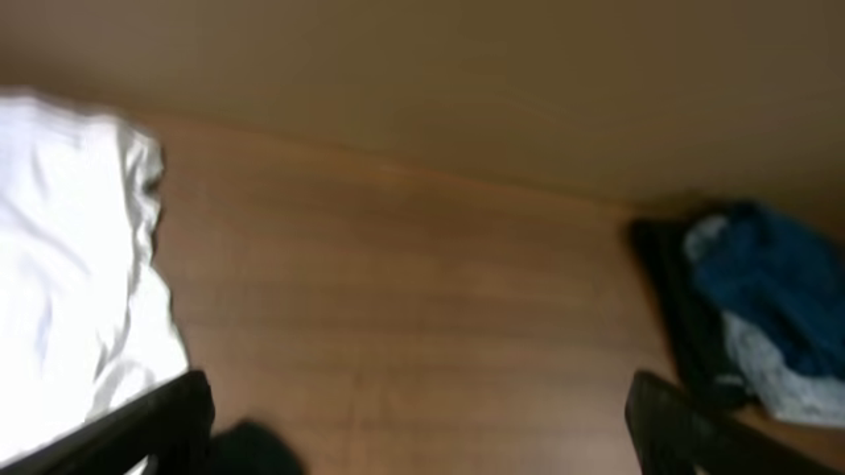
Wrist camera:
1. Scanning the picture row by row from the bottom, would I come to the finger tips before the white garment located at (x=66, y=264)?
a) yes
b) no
a
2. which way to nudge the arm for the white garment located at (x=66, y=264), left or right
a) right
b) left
b
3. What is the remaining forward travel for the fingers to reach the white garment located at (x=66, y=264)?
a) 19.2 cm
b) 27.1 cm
b
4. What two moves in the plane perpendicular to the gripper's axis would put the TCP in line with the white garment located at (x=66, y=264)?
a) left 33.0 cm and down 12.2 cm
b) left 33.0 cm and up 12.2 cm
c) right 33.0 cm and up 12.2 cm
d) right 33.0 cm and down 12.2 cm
a
